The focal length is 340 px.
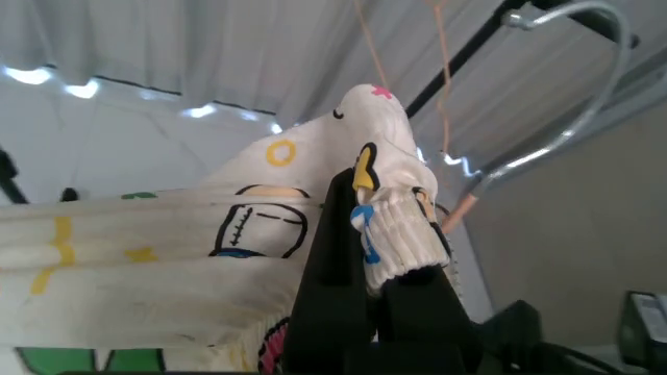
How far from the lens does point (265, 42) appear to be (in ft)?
3.936

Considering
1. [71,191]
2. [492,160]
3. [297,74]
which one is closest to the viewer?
[71,191]

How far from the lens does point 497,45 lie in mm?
1183

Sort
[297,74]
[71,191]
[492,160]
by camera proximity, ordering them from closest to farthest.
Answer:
1. [71,191]
2. [297,74]
3. [492,160]

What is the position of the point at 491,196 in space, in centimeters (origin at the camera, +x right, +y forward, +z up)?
(80.9, 170.9, -3.9)

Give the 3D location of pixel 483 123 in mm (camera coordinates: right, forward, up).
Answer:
(709, 1580, 306)

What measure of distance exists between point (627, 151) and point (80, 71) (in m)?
2.008

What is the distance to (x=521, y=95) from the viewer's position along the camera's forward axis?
140.5cm

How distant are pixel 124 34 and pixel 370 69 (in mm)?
880

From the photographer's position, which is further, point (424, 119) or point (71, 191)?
point (424, 119)

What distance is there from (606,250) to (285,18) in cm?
144.1

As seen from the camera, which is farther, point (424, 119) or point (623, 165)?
point (424, 119)

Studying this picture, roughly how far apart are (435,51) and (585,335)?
1.242 metres

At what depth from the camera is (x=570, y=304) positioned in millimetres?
1362

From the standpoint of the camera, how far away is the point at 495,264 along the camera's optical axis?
166.4 centimetres

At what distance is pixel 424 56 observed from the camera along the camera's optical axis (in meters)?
1.253

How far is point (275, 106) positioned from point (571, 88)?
48.45 inches

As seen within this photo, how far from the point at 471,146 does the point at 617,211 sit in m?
0.679

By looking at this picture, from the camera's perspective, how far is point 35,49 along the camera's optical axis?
44.71 inches

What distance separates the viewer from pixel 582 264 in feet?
4.386

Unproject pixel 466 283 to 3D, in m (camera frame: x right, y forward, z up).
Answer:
(0.657, 1.645, -0.465)

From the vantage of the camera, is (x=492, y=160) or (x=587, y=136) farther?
(x=492, y=160)

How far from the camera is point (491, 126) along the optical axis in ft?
5.251
